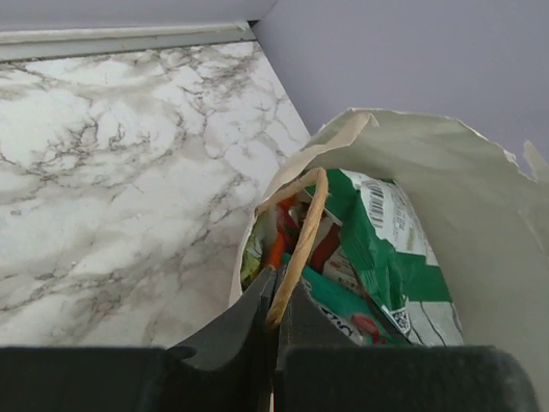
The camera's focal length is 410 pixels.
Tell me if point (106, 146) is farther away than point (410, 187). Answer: Yep
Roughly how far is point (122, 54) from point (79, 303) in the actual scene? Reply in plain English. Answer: Approximately 0.288 m.
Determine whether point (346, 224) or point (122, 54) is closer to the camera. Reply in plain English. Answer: Should be point (346, 224).
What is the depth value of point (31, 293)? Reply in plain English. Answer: 0.343 m, roughly.
